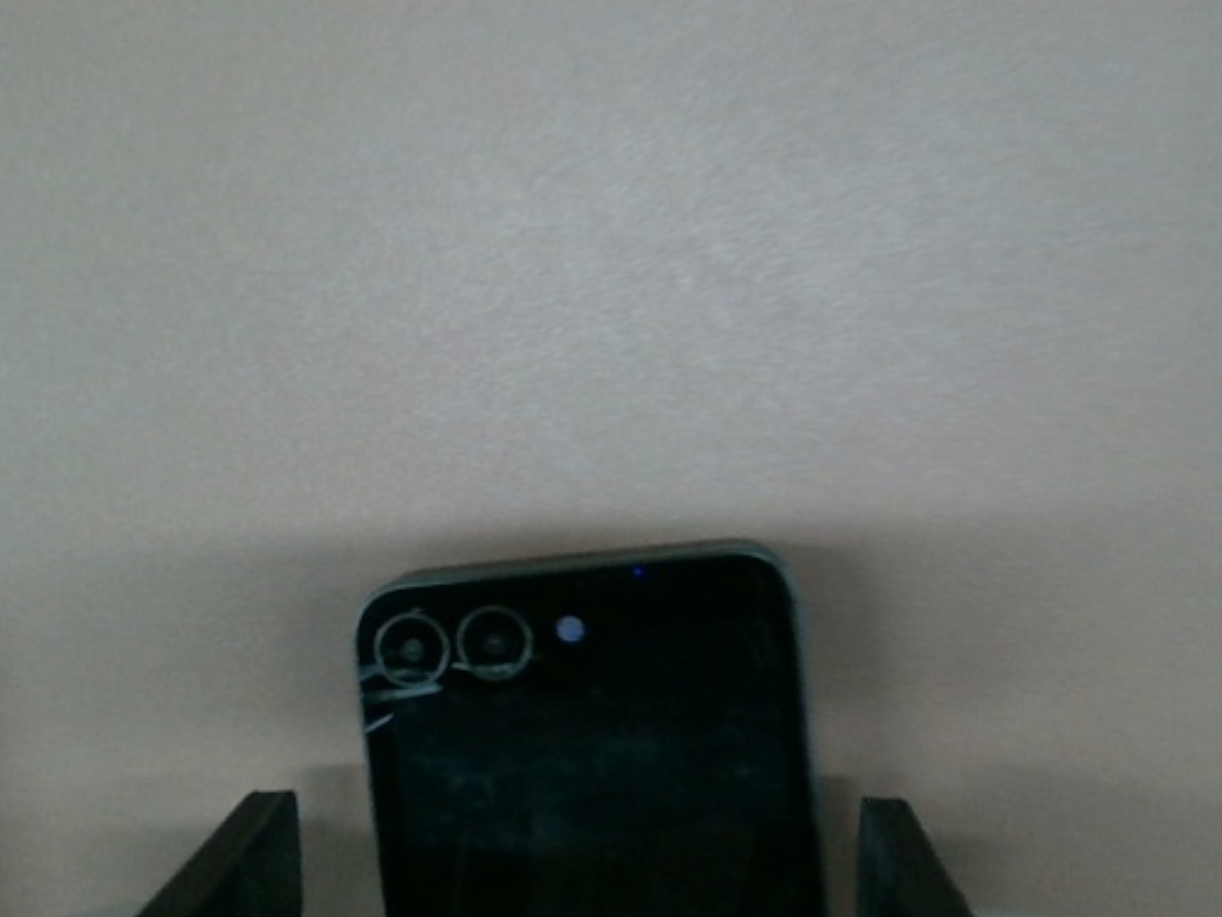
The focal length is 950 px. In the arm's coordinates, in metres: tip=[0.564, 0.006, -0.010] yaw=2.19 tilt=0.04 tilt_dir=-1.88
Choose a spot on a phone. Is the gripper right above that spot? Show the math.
Phone: at (587, 725)
Where the gripper would land: (581, 818)
Offset right in the picture ≈ 0.003 m
Offset up in the picture ≈ 0.022 m
Picture right, in the arm's axes = (cos(yaw), sin(yaw)) = (cos(2.19), sin(2.19)) = (-0.580, 0.814)
Picture up, in the arm's axes = (-sin(yaw), cos(yaw)) = (-0.814, -0.580)
Move = offset right × picture right + offset up × picture up = 0.003 × (-0.580, 0.814) + 0.022 × (-0.814, -0.580) = (-0.020, -0.010) m
New position = tip + move = (0.564, 0.006) + (-0.020, -0.010) = (0.544, -0.004) m
Distance to move = √((-0.020)² + (-0.010)²) = 0.022 m
Lined up (within 0.02 m)? 0.022 ≥ 0.02, so no
